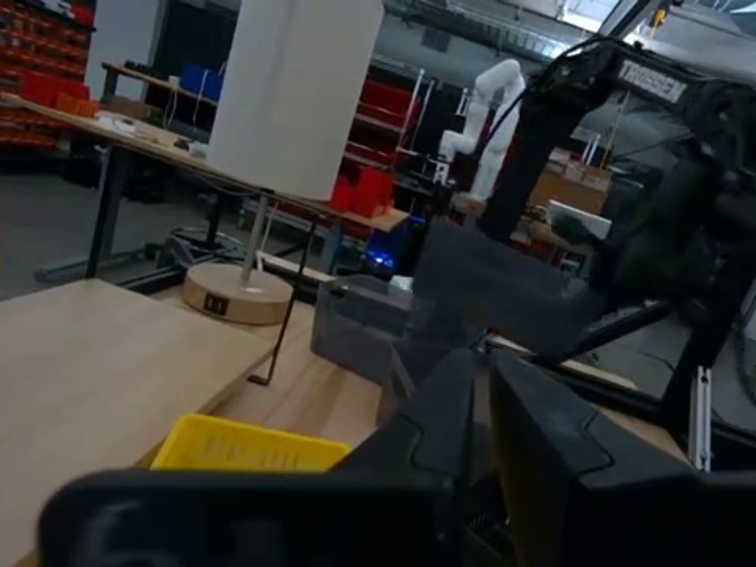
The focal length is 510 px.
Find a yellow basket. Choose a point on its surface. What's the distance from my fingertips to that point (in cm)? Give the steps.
Where the fingertips would meet: pixel (489, 377), depth ≈ 11.0 cm
Yellow basket: pixel (211, 443), depth ≈ 32.1 cm
Ahead = object depth - fingertip depth = 32.1 - 11.0 = 21.1 cm
Right of the fingertips ≈ -15.6 cm
Down from the fingertips ≈ 7.9 cm
Distance = √(ahead² + right² + down²) = √(21.1² + (-15.6)² + 7.9²) = 27.4 cm
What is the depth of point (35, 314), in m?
0.400
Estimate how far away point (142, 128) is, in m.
2.554
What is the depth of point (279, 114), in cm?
57.0
